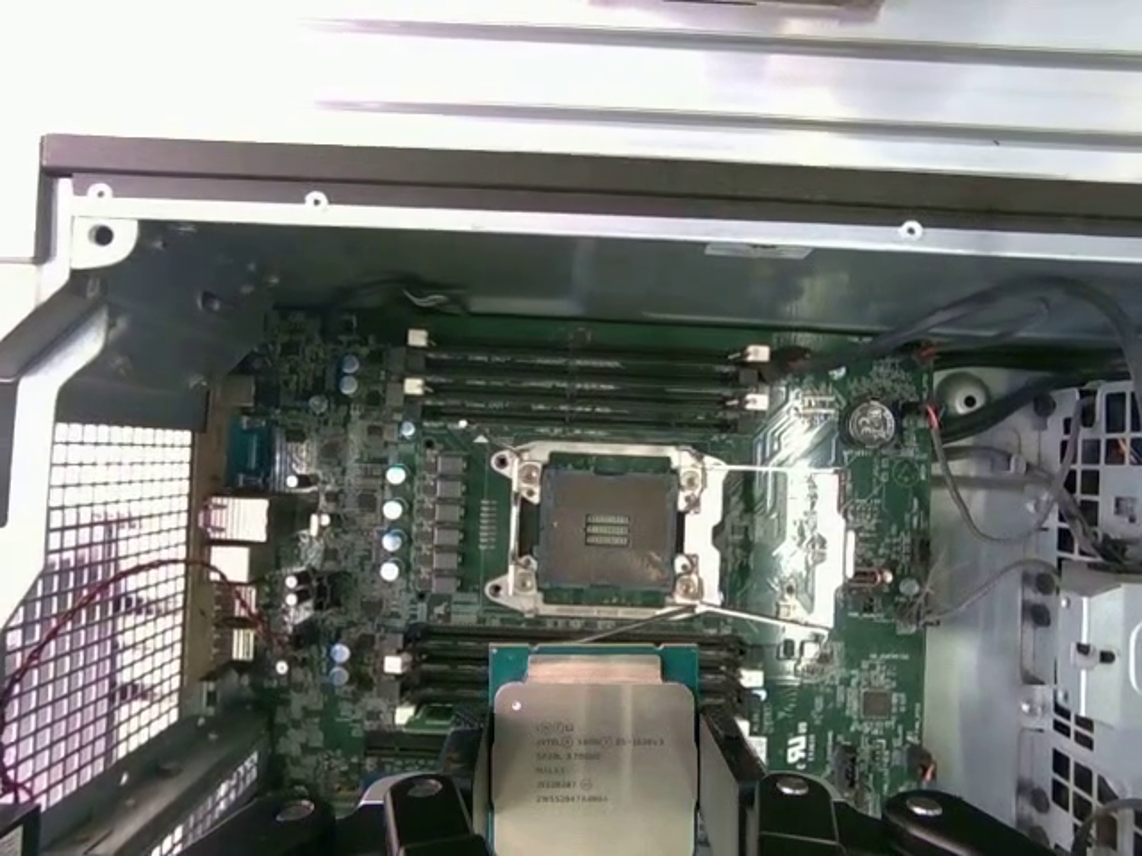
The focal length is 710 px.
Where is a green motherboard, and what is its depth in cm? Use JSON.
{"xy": [505, 480], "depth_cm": 30.8}
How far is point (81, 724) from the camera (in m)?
0.212
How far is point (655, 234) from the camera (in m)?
0.163
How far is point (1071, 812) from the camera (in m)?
0.303
